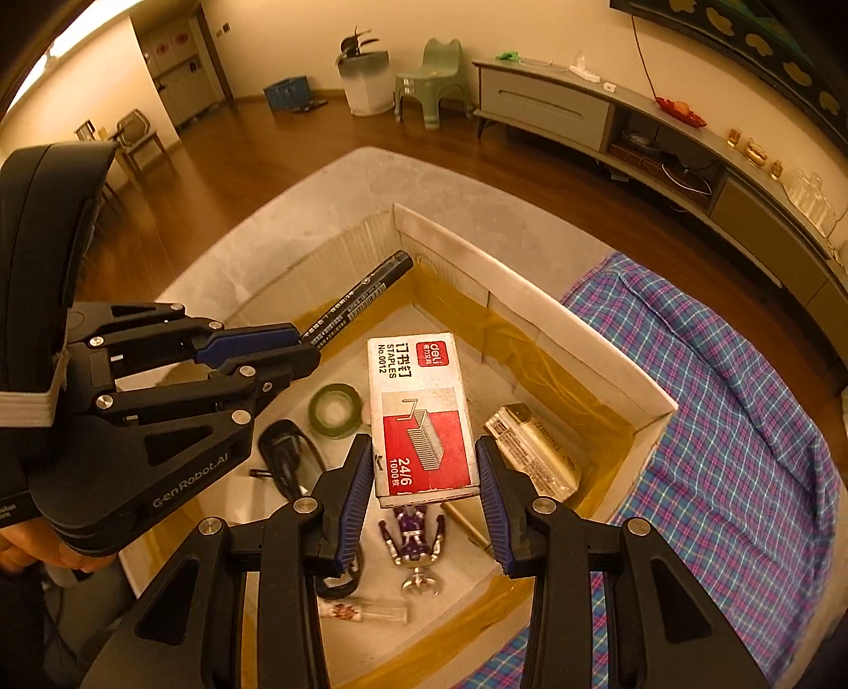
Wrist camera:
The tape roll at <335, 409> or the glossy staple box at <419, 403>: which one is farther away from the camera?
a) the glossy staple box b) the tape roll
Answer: b
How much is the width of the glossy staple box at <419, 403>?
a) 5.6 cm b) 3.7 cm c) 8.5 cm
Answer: b
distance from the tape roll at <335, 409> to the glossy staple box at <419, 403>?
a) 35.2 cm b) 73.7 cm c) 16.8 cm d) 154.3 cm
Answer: c
